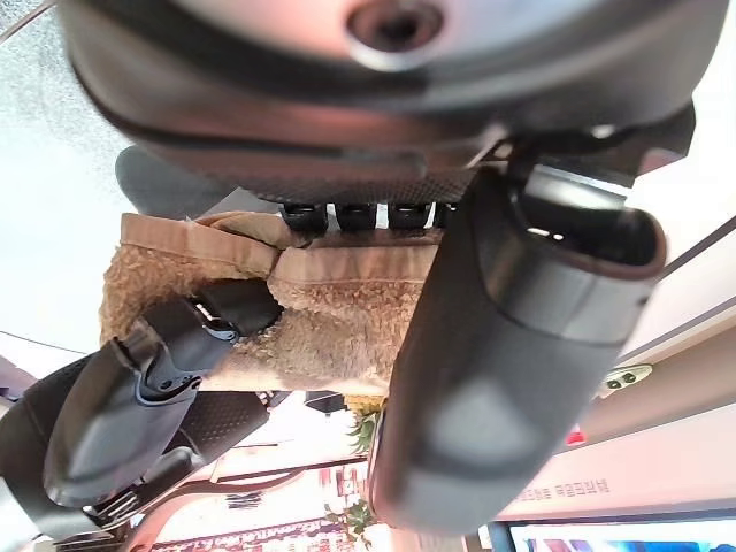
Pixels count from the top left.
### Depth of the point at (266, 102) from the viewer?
about 5.2 centimeters

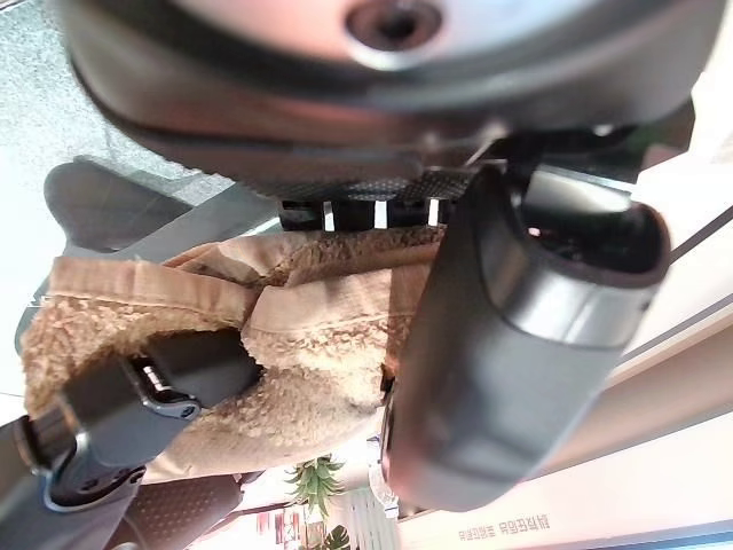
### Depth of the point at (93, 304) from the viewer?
about 10.3 centimeters

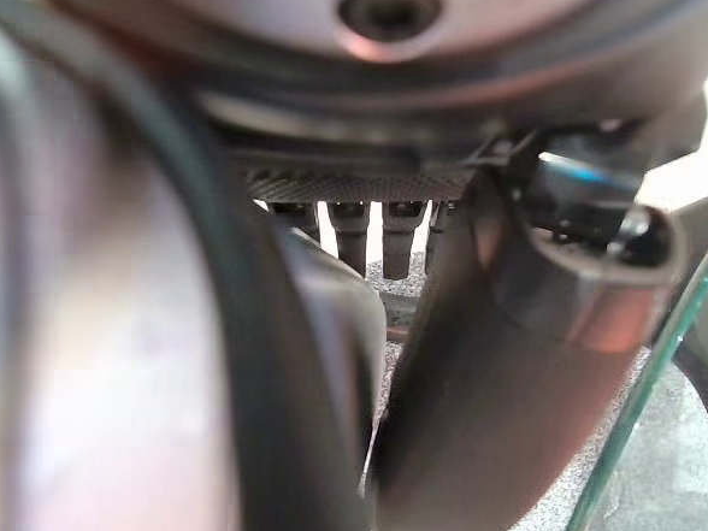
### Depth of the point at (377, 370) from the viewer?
about 8.3 centimeters

